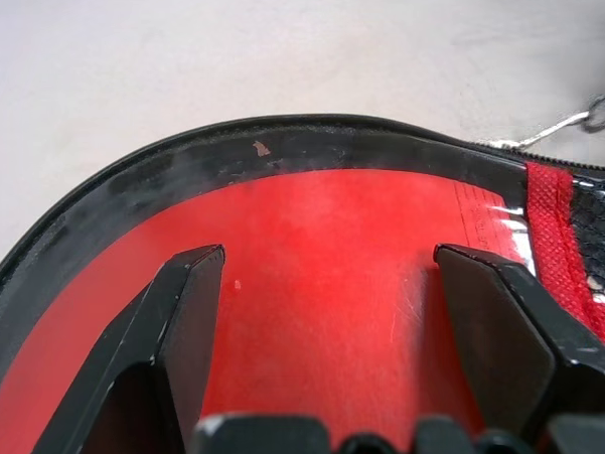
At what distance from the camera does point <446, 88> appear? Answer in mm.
172
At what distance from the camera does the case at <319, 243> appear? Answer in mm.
118
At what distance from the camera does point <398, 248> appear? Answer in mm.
113
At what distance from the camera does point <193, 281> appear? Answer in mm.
76
